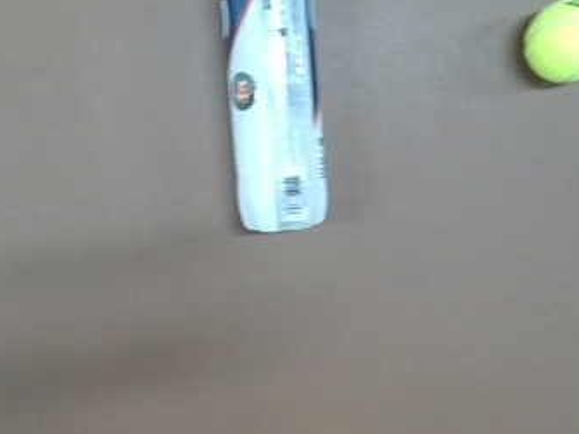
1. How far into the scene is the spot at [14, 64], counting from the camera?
585 mm.
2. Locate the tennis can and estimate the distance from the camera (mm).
[273, 95], 539 mm
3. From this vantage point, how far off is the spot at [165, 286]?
621 mm.
